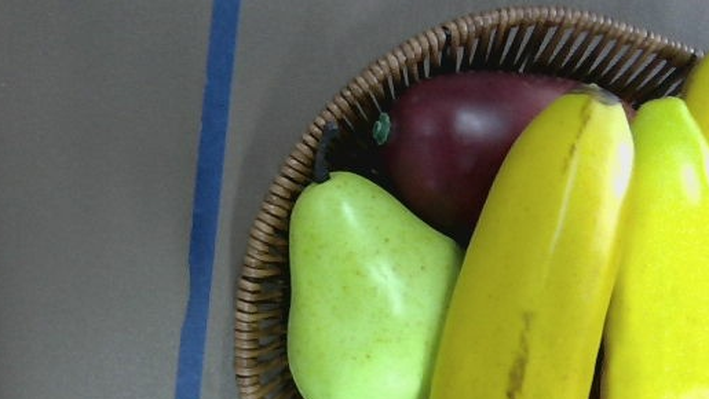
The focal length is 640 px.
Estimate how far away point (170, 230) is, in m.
0.248
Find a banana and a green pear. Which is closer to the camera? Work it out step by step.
Banana: pixel (522, 329), depth ≈ 17.2 cm
Green pear: pixel (372, 270), depth ≈ 19.9 cm
Compare the depths: 17.2 < 19.9
Answer: banana
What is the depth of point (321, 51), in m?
0.250
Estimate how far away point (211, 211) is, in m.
0.251
